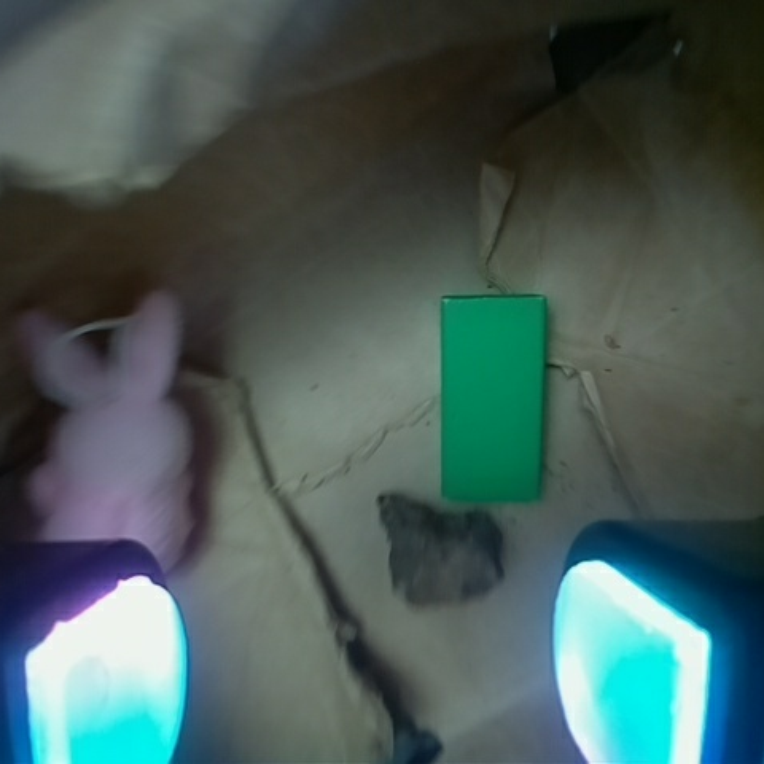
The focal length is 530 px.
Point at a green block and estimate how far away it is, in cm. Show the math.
Pixel: (494, 398)
Endpoints: (492, 504), (495, 295)
Size in pixels = √((495 - 492)² + (504 - 295)²) = 209 px
Actual size ≈ 6.1 cm
Depth = focal length × actual size / size in pixels = 530 × 6.1 / 209 = 15.5 cm
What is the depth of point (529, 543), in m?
0.16
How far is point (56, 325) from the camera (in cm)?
13.3
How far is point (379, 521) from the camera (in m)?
0.17
